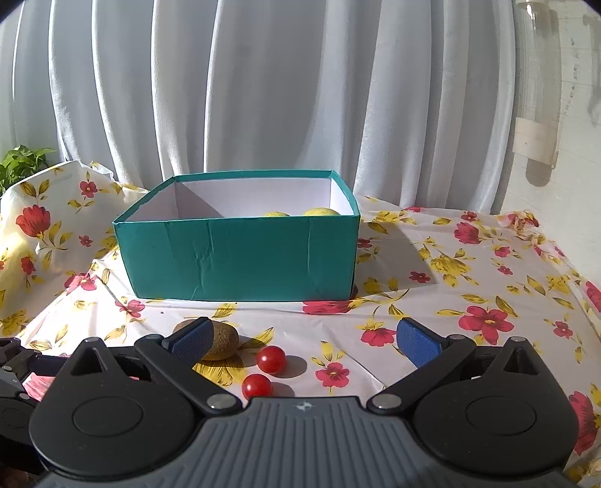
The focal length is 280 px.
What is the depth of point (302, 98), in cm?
52.2
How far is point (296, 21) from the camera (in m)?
0.427
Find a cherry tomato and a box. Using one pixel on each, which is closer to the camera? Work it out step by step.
Cherry tomato: pixel (270, 358), depth ≈ 23.4 cm
Box: pixel (197, 238), depth ≈ 28.0 cm
Comparison: 23.4 < 28.0
Answer: cherry tomato
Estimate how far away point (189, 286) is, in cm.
31.3
